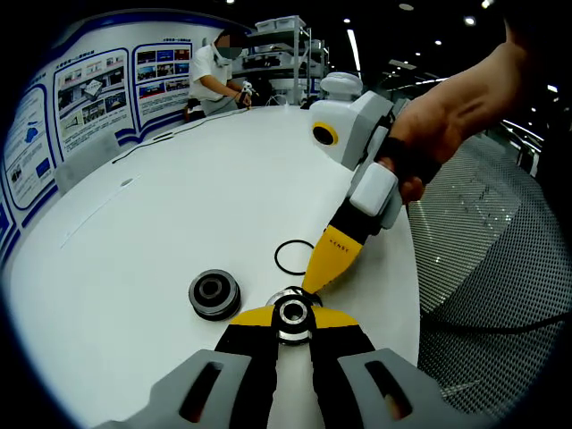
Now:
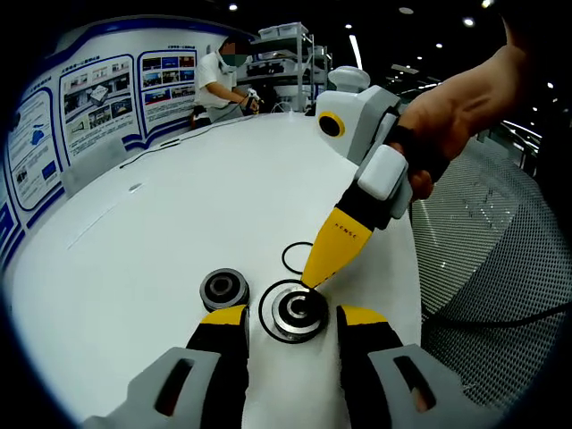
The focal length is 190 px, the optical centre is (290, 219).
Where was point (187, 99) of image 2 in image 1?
[181, 92]
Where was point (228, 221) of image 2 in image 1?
[219, 218]
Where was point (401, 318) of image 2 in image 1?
[397, 322]
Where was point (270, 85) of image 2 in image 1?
[265, 78]
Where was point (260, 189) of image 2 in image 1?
[253, 184]
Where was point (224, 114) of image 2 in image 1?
[219, 108]
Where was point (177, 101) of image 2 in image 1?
[171, 94]
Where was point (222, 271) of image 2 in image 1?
[212, 272]
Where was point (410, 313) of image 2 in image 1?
[407, 317]
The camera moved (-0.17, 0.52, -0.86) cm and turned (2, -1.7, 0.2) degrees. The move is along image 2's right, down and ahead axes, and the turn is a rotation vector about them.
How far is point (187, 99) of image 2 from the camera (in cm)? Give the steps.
In image 1: (181, 92)
Lens distortion: too large to triangulate
Estimated depth ≈ 189.2 cm
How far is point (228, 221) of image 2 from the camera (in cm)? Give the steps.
In image 1: (219, 218)
Lens distortion: small
Without the rotation = (219, 218) rotated by (-2, 1.7, -0.2) degrees = (225, 225)
Disparity in y = 225 - 221 = 4 px, too small to triangulate
Estimated depth ≈ 24.5 cm
